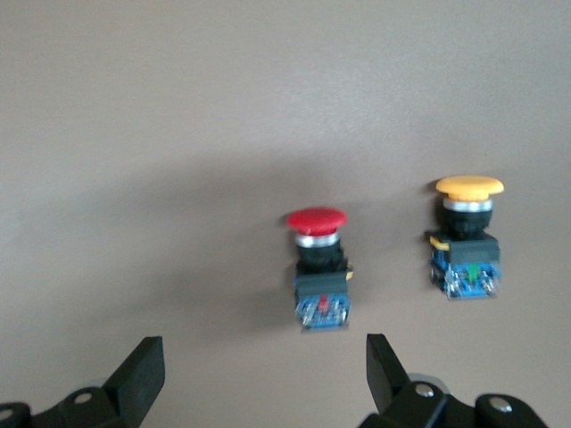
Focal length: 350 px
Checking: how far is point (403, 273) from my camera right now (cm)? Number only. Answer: 25.2
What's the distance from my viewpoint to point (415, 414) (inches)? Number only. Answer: 3.7
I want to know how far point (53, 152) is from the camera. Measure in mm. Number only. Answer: 232
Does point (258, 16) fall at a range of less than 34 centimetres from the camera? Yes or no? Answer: Yes.
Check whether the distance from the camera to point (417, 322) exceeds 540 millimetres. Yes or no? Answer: No.
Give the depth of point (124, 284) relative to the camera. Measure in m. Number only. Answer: 0.251
